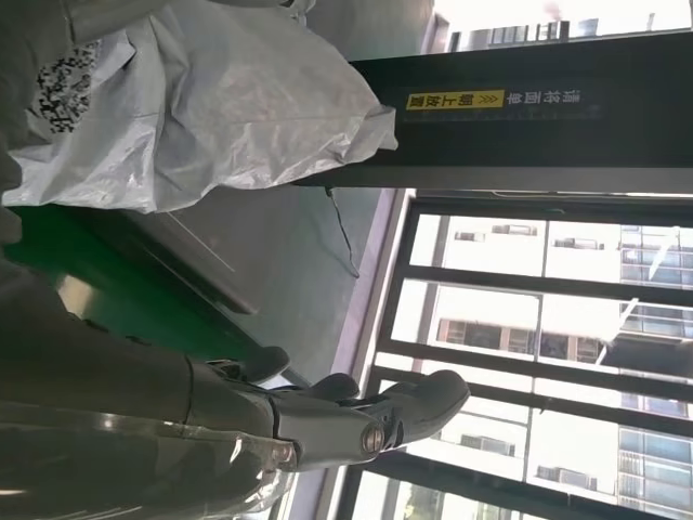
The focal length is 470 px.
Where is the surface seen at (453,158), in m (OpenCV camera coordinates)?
(0.088, -0.084, 0.387)

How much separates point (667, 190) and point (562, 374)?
2082 millimetres

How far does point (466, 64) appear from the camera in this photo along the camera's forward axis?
426 millimetres

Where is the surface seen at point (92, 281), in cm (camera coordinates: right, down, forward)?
(-20.3, 1.7, 36.8)

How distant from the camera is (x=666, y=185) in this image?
1.115 ft

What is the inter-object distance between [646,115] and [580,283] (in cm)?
220.6

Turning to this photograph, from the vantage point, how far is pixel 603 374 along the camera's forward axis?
213.1 cm

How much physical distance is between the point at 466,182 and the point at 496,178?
2.5 centimetres

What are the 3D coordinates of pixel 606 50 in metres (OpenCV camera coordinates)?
(0.214, -0.172, 0.384)

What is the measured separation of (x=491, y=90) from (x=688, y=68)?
142 millimetres

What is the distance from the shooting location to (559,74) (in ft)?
1.275

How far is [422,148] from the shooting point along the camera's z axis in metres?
0.401

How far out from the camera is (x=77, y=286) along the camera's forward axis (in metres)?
0.358

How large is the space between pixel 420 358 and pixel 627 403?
941 millimetres

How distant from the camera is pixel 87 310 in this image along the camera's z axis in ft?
1.211

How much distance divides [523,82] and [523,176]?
0.089 m

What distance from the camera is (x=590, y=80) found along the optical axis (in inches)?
14.77

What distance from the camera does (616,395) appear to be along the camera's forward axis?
81.87 inches
